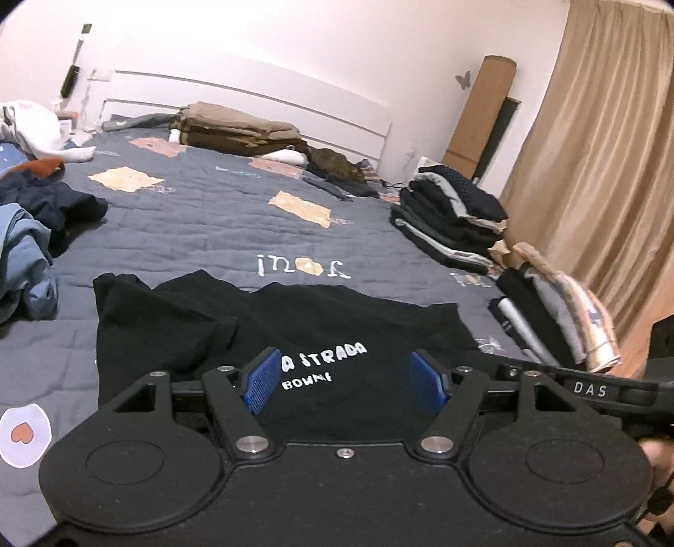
Looking at this photo, is the surface at [369, 496] or the surface at [260, 19] farther from where the picture was taken? -> the surface at [260, 19]
what is distance of the bed seen at [202, 219] to the camera
Round it. -> 2 ft
How much larger is the depth of the surface at [461, 120] than that of the black T-shirt seen at [320, 320]? Round it. -> 5 ft
What's the front-to-back distance from the surface at [187, 234] to the surface at [252, 105], relative to the camera? Round it. -> 3 ft
How far into the scene is the surface at [318, 77], counting from the camera? Round it. -> 5 ft
does the surface at [502, 91] sit further than 9.5 ft away from the lens
Write 1 for yes and 0 for no. -> 0
